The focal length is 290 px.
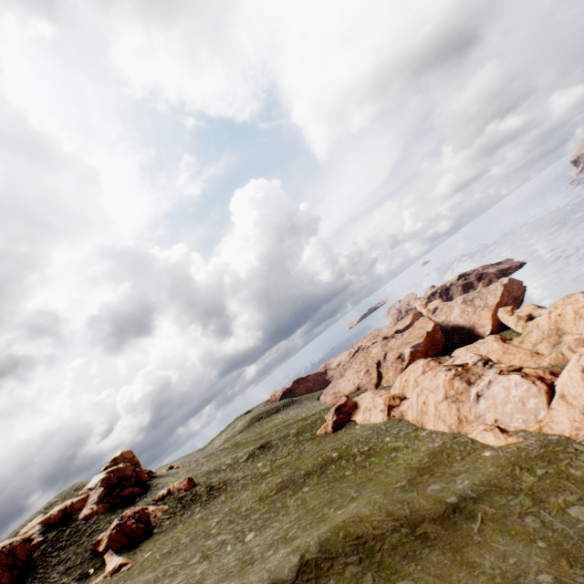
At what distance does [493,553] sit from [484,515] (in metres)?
3.14

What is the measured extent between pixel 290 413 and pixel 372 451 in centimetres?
4643

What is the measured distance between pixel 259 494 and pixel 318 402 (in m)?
46.3

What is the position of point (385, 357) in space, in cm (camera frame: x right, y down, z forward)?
(2512, 1753, 7844)

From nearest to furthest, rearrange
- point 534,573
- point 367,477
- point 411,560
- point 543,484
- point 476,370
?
point 534,573 < point 411,560 < point 543,484 < point 367,477 < point 476,370

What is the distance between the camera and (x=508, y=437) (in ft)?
86.4

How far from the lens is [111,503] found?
40781mm

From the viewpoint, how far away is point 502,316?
6994 centimetres

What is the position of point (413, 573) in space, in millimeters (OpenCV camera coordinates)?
(6154, 14220, 14750)

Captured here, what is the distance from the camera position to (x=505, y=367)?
108ft

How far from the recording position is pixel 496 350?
164 ft

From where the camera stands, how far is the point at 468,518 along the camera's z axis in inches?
683

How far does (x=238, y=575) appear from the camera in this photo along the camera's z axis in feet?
61.1

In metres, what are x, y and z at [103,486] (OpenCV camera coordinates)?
(-27.69, 28.63, 42.91)

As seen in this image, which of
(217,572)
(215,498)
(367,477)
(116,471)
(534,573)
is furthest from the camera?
(116,471)

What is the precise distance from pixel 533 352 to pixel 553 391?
22.8m

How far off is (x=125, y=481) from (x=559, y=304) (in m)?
73.5

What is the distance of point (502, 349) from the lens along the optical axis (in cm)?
5016

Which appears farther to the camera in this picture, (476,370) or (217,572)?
(476,370)

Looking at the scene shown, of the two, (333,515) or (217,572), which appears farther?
(333,515)

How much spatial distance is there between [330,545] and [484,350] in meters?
49.1

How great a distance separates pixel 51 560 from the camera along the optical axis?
33750mm
